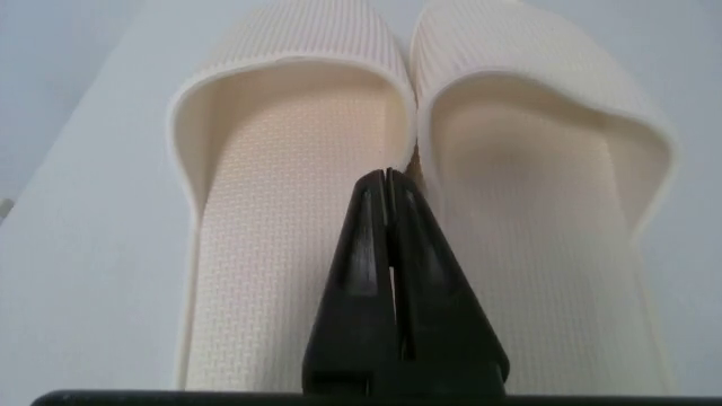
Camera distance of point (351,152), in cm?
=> It's 15 centimeters away.
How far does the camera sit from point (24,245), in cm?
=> Roughly 16 centimeters from the viewpoint.
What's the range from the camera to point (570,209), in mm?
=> Maybe 146 millimeters.
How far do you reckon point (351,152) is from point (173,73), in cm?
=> Approximately 13 centimeters.
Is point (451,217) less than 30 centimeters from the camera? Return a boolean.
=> true
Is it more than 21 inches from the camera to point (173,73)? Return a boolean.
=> false
